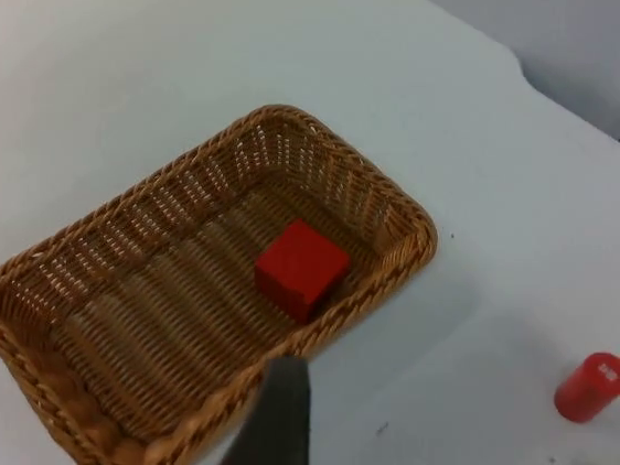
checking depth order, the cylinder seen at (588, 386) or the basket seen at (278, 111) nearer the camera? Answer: It's the cylinder.
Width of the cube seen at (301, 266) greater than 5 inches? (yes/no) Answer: no
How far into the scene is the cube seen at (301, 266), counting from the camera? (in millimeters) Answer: Depth: 474 millimeters.
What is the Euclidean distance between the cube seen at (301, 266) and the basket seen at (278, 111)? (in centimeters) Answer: ~15.1 centimeters
